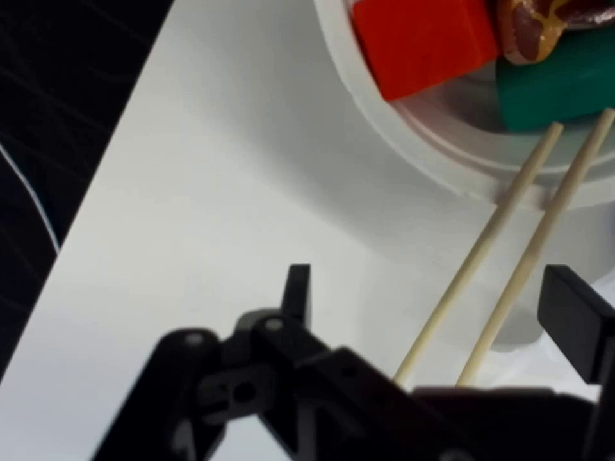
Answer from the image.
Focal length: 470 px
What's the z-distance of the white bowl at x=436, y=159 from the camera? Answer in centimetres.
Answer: 15.1 cm
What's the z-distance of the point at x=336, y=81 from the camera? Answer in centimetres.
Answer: 19.8 cm
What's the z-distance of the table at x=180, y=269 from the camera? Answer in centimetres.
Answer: 21.9 cm
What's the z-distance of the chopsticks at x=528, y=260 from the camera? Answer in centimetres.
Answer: 15.4 cm
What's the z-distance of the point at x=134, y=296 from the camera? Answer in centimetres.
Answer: 22.2 cm
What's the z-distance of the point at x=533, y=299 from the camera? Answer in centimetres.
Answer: 22.2 cm
